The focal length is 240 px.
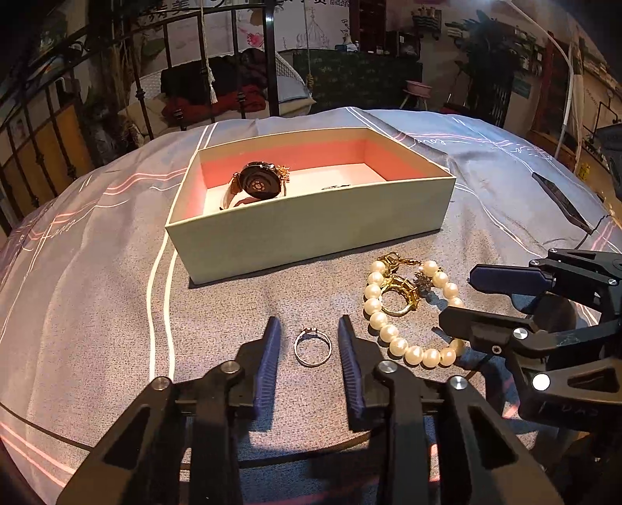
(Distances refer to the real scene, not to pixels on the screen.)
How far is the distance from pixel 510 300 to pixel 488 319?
0.06 meters

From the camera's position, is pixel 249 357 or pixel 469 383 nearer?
pixel 469 383

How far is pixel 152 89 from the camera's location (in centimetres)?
97.9

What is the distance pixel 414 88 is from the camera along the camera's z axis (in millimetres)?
2061

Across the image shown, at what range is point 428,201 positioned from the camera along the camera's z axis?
154 millimetres

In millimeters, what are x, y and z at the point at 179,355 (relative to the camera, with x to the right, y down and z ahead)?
(-72, 51, 109)

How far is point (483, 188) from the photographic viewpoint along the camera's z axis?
0.790 feet

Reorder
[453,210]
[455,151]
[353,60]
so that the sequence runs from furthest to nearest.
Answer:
1. [353,60]
2. [455,151]
3. [453,210]

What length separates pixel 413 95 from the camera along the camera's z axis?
2180mm

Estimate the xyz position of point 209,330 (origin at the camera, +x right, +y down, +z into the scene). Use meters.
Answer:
(-0.057, 0.039, 0.122)

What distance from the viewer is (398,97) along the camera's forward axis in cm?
231.3

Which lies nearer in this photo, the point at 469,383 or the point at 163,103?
the point at 469,383

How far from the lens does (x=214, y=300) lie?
0.14 m

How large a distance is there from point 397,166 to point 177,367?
9.70 inches

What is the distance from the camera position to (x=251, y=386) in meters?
0.07

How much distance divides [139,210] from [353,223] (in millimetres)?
223

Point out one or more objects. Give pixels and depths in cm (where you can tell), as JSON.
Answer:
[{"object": "watch", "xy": [260, 182], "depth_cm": 20.0}, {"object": "small silvery sparkly charm", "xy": [424, 280], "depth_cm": 13.5}, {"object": "bed", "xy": [97, 272]}]

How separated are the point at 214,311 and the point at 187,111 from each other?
4.386 ft
